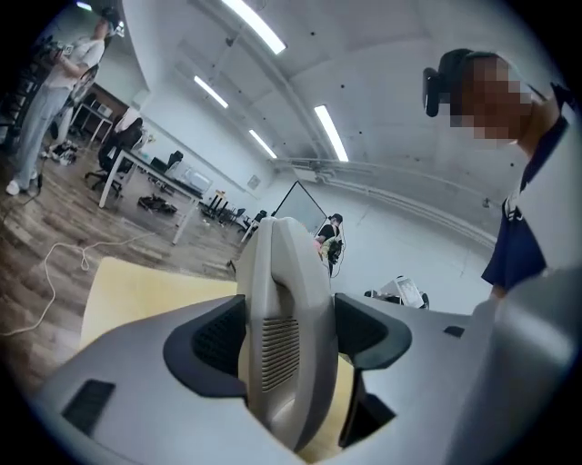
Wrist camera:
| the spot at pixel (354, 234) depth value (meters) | 3.29 |
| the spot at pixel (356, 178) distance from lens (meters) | 3.64 |
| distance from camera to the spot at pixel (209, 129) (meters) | 3.86 |
